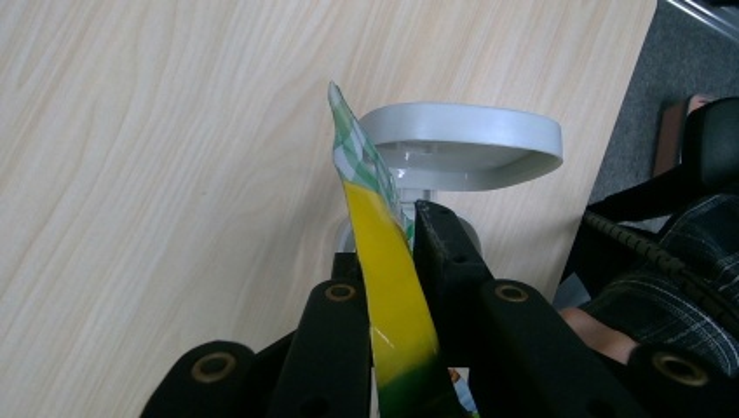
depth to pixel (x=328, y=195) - 28.2 centimetres.
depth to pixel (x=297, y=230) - 27.8 centimetres.
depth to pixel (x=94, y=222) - 25.8 centimetres.
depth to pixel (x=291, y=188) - 27.8 centimetres.
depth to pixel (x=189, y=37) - 27.2 centimetres.
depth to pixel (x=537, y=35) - 31.2 centimetres.
